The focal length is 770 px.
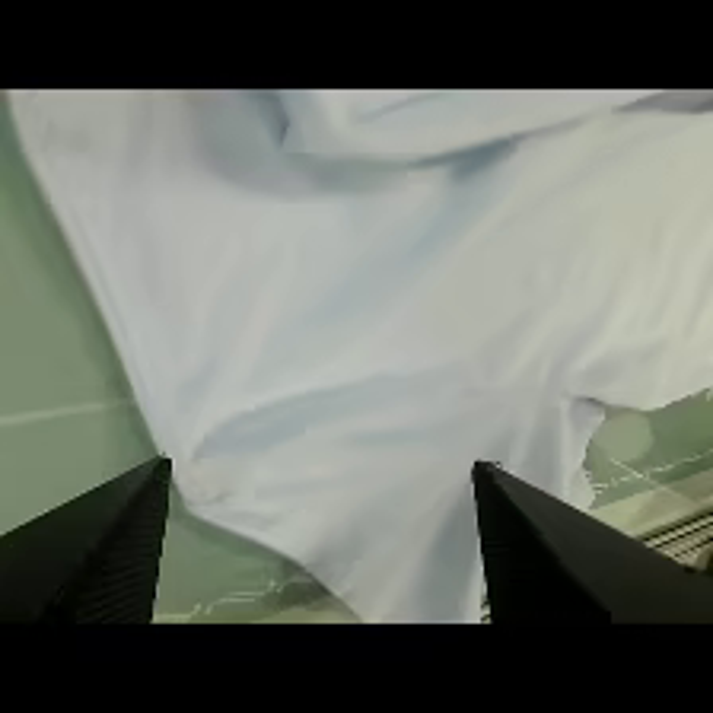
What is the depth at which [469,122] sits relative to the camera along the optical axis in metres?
0.28

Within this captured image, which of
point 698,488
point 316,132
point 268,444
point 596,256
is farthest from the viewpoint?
point 698,488

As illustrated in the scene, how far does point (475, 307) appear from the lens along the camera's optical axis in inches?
12.81

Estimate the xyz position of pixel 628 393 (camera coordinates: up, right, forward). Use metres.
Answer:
(-0.014, 0.165, 0.427)

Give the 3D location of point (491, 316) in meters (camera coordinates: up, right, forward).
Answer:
(0.023, 0.070, 0.334)

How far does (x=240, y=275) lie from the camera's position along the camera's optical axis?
0.25 meters

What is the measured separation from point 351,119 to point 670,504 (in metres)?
0.41

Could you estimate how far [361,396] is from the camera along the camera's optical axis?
12.30 inches

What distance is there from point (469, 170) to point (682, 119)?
12.4cm

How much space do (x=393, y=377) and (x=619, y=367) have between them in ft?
0.52

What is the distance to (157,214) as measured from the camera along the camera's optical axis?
227 millimetres

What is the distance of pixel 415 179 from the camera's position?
274 mm

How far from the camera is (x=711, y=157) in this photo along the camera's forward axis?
368mm

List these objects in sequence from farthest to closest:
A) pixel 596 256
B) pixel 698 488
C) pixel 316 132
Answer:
pixel 698 488 → pixel 596 256 → pixel 316 132

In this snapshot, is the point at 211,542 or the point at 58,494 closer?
the point at 58,494

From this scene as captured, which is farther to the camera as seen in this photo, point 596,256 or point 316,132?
point 596,256

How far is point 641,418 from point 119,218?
1.144ft

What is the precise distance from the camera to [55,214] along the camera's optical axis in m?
0.21

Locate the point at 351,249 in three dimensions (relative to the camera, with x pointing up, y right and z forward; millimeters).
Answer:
(43, 7, 274)

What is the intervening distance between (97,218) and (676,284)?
0.31 metres

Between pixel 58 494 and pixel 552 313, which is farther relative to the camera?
pixel 552 313

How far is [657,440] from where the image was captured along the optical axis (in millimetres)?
484

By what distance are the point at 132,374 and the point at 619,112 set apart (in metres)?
0.22
